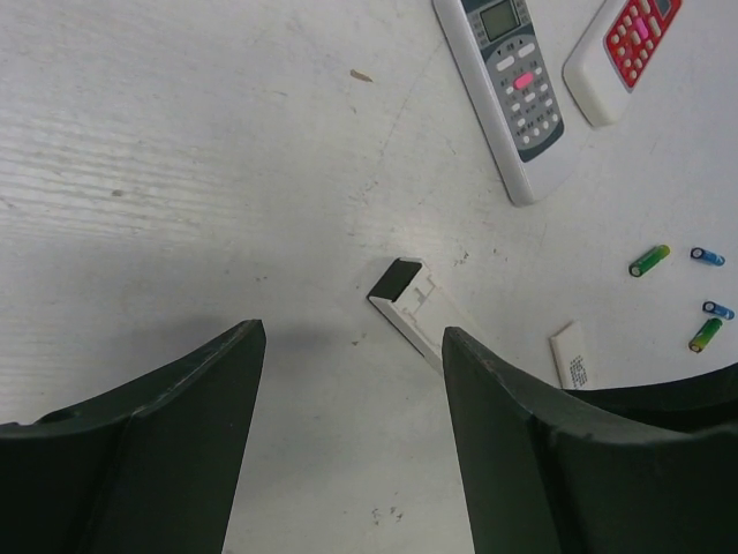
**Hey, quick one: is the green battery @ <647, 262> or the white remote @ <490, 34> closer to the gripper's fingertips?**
The white remote

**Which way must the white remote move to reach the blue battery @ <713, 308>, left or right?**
Right

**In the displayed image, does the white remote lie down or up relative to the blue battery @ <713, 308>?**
Up

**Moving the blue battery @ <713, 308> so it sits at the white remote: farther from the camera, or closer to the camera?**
Closer

